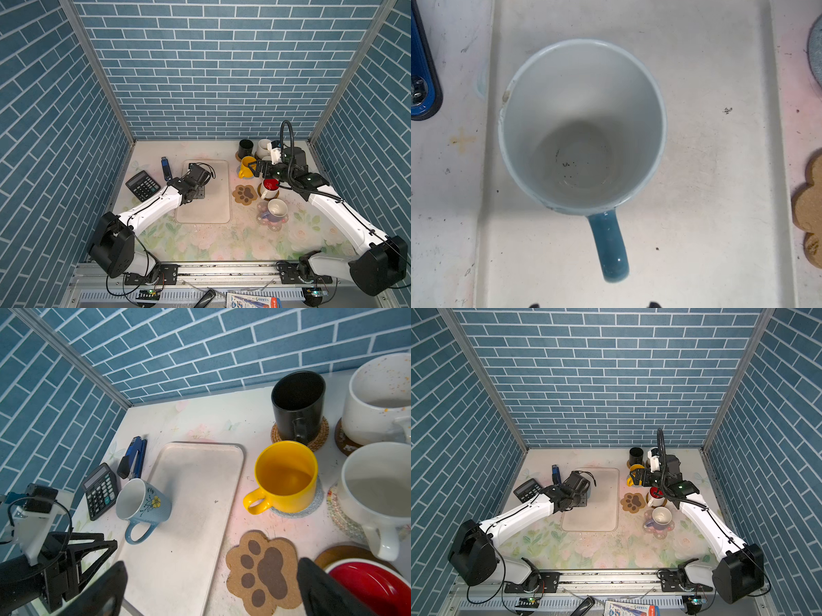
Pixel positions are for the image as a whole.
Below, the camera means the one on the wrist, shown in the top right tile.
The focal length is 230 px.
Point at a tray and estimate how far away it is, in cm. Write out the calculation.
Location: (716, 205)
Edge pixels: (484, 166), (784, 166)
Apparent size = 784 - 484 = 300 px
Physical size ≈ 27.8 cm
Depth = focal length × physical size / apparent size = 230 × 27.8 / 300 = 21.3 cm
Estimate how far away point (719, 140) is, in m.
0.218
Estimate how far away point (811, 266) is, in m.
0.210
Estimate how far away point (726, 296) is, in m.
0.204
